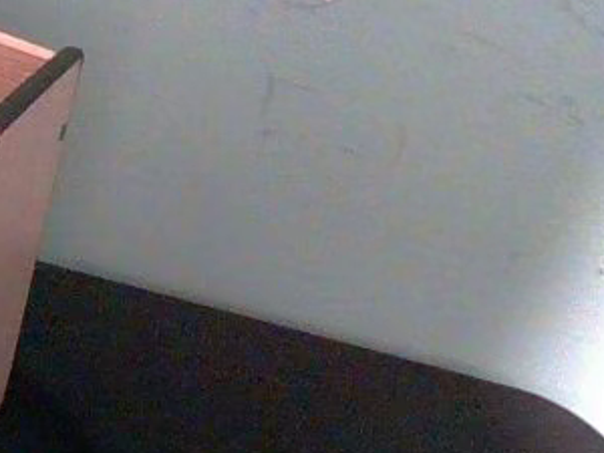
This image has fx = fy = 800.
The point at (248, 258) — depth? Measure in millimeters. The depth is 384 mm.
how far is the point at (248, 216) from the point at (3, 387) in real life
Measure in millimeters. I'd say 142 mm.
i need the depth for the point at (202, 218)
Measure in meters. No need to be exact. 0.37 m.
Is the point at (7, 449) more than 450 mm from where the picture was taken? nope
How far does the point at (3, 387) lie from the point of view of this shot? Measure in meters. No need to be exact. 0.28 m or so.
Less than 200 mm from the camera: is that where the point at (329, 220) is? nope
